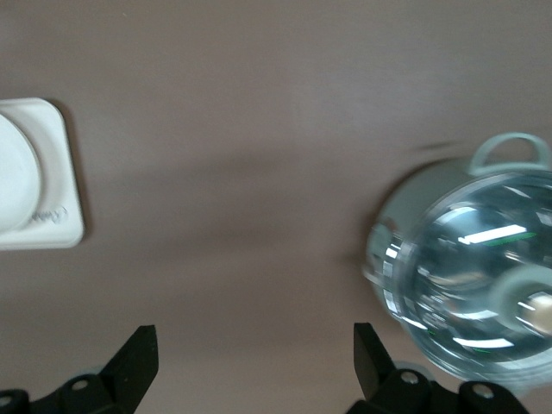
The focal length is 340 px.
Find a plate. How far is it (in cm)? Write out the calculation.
Pixel: (20, 168)
Opposite edges: (20, 131), (20, 226)
Apparent size = 226 − 131 = 95 px
Physical size ≈ 14.4 cm
Depth = focal length × physical size / apparent size = 340 × 14.4 / 95 = 51.5 cm
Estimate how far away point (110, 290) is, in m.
0.535
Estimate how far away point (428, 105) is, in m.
0.429
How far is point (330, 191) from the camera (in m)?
0.466
